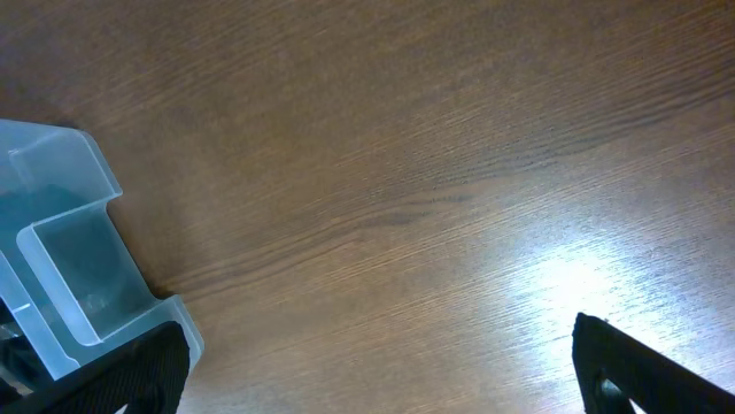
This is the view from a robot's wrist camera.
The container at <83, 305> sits 261 millimetres from the gripper's fingertips.
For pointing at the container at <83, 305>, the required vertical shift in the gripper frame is down.
